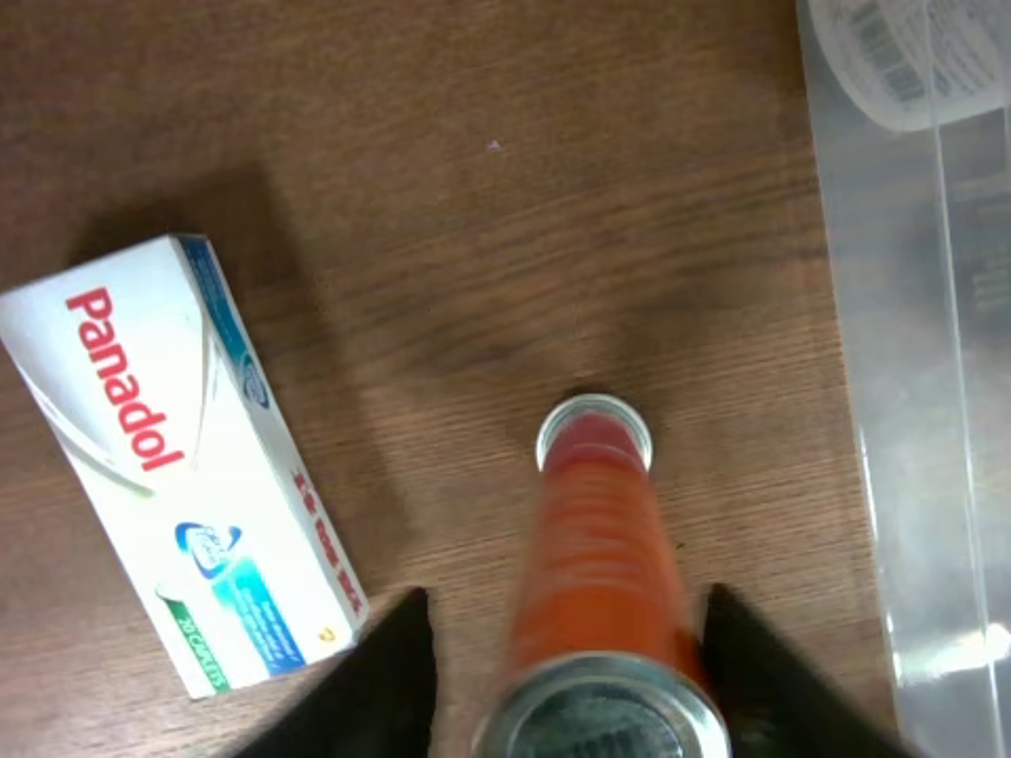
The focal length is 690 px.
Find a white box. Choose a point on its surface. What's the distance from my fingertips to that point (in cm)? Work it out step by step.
Where the fingertips would meet: pixel (568, 622), depth: about 9.5 cm
White box: pixel (125, 340), depth: about 17.2 cm
Forward = object depth - fingertip depth = 17.2 - 9.5 = 7.7 cm
Right of the fingertips: about -11.3 cm
Down from the fingertips: about -4.4 cm
Total distance = sqrt(forward^2 + right^2 + down^2) = sqrt(7.7^2 + (-11.3)^2 + (-4.4)^2) = 14.4 cm
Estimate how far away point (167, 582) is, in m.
0.184
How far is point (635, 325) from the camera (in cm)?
20.6
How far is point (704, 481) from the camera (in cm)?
21.6
